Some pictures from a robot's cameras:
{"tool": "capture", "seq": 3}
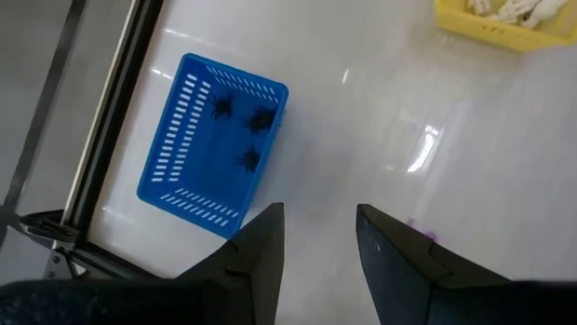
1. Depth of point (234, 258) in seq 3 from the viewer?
66 mm or so.
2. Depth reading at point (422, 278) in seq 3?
Close to 61 mm.
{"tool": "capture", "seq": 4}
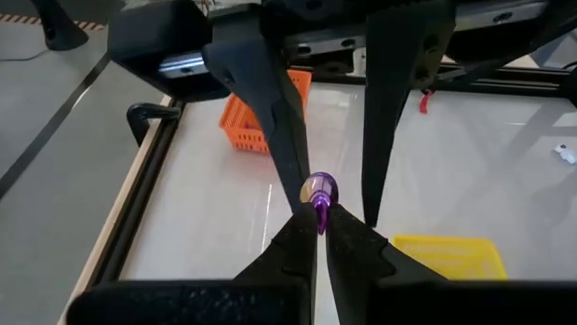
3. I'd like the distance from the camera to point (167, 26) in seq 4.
That's 125 mm.
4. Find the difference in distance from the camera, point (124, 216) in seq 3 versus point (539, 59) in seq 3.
Point (124, 216) in seq 3 is farther by 93 mm.
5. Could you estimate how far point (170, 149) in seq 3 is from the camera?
318 mm from the camera.
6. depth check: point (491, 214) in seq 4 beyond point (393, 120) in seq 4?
Yes.
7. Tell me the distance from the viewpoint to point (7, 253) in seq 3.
Looks like 1460 mm.
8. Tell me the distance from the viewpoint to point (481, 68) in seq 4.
I'd estimate 531 mm.
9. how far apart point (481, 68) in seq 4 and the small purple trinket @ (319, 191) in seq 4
Around 565 mm.
